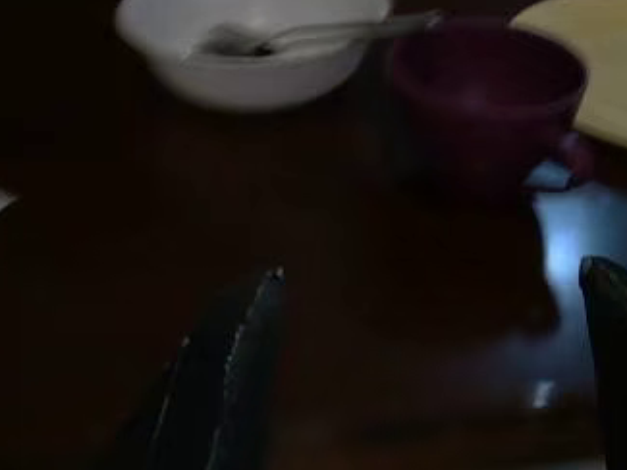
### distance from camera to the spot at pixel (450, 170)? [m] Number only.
0.362

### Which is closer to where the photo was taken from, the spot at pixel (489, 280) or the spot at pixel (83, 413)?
spot at pixel (83, 413)

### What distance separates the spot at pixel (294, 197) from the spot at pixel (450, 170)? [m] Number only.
0.074

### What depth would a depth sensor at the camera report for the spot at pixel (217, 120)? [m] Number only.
0.428

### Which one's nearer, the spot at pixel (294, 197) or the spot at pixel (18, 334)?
spot at pixel (18, 334)

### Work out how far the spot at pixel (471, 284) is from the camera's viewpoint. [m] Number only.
0.323

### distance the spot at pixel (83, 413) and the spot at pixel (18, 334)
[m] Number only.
0.051

